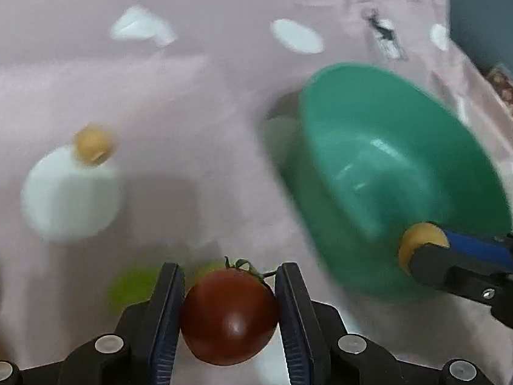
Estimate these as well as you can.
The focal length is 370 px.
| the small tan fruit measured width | 1 inch. |
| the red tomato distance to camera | 4 inches. |
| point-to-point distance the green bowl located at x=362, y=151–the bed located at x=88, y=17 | 12 inches. |
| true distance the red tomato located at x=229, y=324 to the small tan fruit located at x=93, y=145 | 7 inches. |
